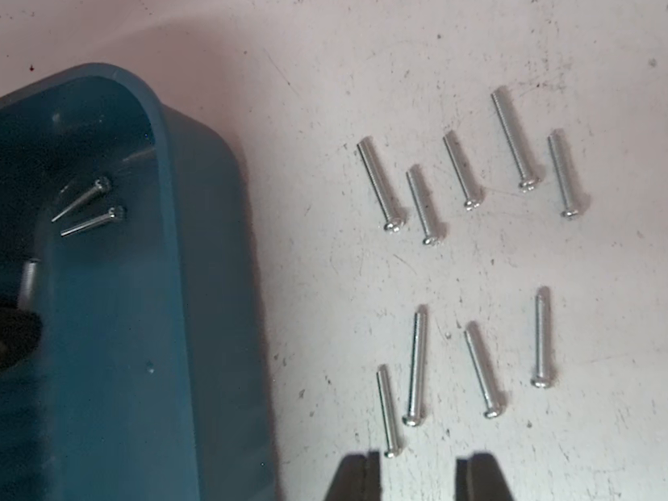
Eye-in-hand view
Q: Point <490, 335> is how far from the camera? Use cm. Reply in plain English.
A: The distance between the camera and point <490, 335> comes out to 22.3 cm.
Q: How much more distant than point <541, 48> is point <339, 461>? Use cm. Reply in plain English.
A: Measured from the camera, point <339, 461> sits behind point <541, 48> by 3.6 cm.
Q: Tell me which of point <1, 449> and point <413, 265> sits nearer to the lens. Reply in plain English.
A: Depth-wise, of point <1, 449> and point <413, 265>, the nearer is point <413, 265>.
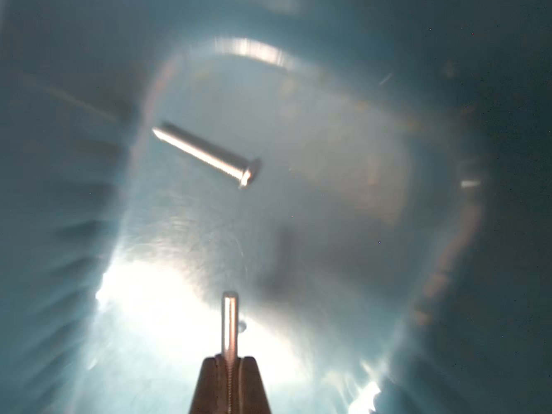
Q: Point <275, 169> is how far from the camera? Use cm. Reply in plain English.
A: The distance between the camera and point <275, 169> comes out to 12.0 cm.
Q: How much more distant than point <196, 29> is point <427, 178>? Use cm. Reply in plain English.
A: Measured from the camera, point <427, 178> sits behind point <196, 29> by 2.0 cm.
